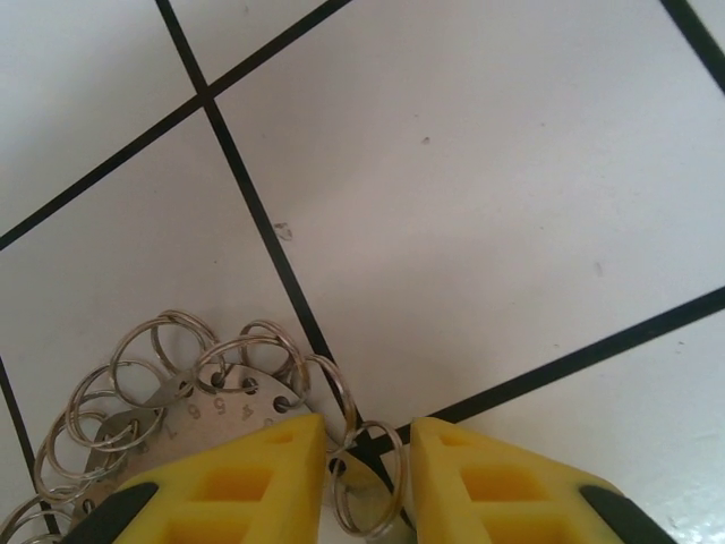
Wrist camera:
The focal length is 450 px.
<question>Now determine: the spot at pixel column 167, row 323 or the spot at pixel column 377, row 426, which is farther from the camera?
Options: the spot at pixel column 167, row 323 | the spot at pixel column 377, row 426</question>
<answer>the spot at pixel column 167, row 323</answer>
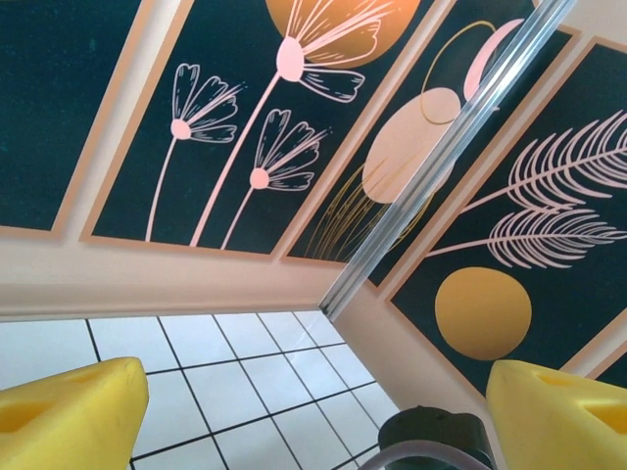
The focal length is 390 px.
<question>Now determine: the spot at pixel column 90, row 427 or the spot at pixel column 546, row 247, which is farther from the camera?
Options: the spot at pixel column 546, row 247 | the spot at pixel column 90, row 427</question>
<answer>the spot at pixel column 546, row 247</answer>
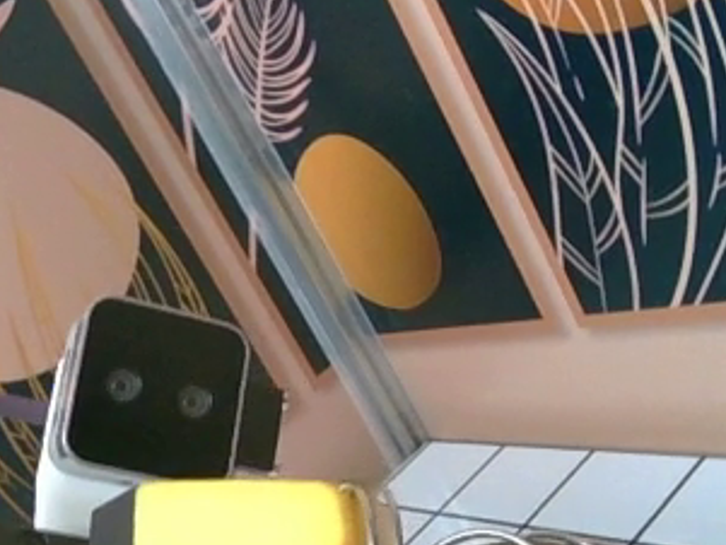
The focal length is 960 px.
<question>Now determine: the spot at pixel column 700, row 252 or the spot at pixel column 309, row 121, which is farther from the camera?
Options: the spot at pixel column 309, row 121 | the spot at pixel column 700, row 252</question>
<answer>the spot at pixel column 309, row 121</answer>
